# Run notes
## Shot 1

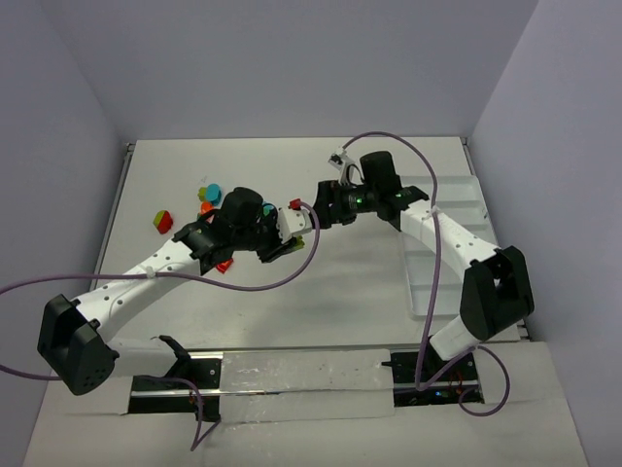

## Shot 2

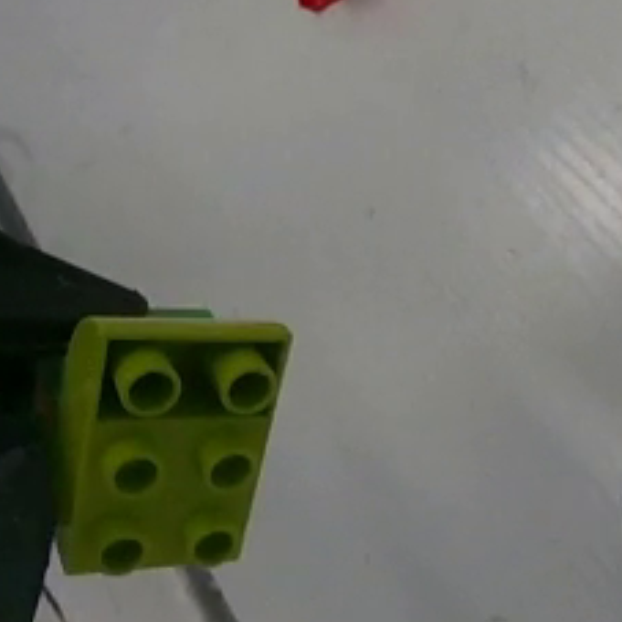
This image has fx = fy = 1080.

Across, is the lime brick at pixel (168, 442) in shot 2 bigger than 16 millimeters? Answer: Yes.
